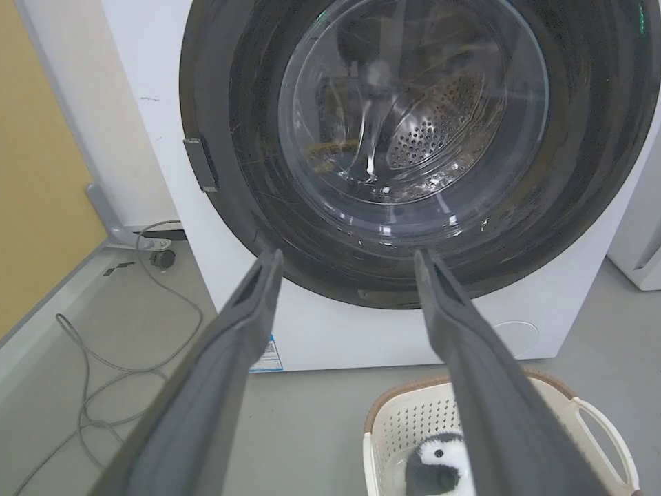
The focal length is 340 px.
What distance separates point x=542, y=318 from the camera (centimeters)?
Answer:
54.6
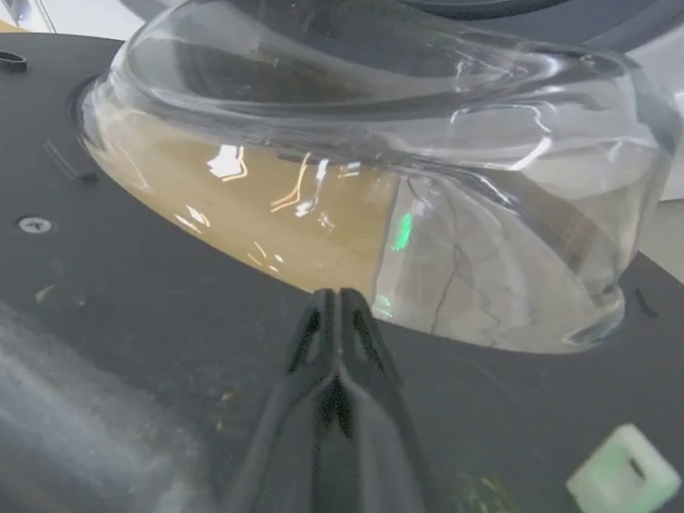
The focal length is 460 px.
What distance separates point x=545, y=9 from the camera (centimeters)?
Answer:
34.9
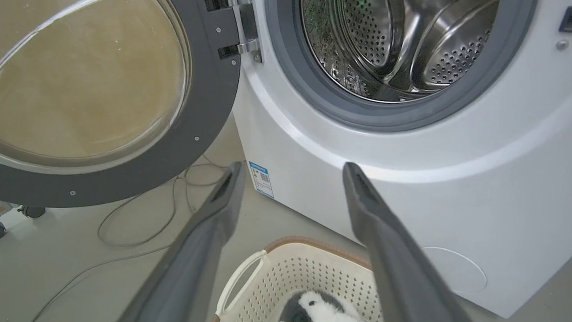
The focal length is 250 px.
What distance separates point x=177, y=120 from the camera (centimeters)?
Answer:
41.9
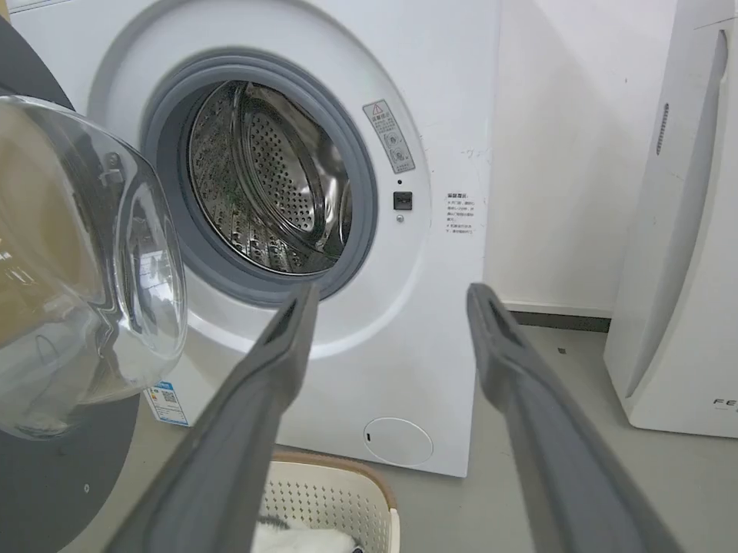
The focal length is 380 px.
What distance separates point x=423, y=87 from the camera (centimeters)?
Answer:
36.9
